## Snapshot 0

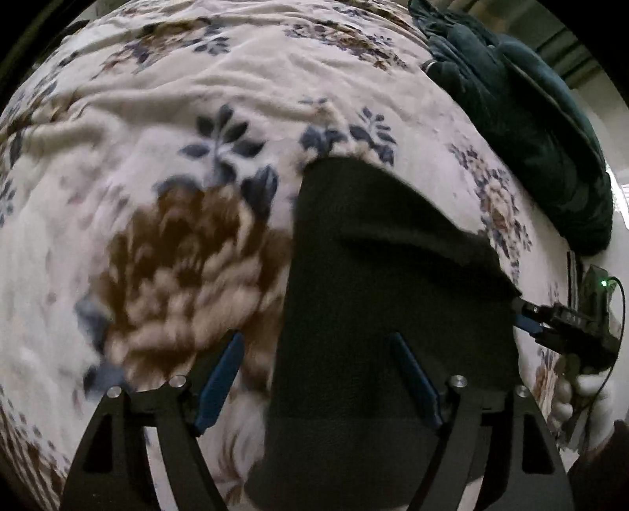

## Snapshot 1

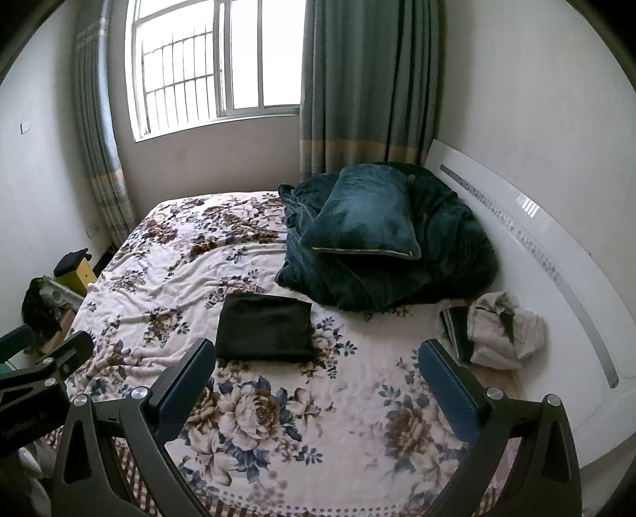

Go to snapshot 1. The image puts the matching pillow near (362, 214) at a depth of 80.6 cm.
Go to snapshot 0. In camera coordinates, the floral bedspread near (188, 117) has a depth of 14.9 cm.
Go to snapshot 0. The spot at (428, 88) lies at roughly 30.1 cm from the camera.
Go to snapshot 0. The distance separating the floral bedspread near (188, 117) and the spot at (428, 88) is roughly 38.2 cm.
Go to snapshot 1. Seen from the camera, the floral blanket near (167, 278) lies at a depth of 86.7 cm.
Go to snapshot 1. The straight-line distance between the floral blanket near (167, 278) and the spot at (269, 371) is 56.7 cm.
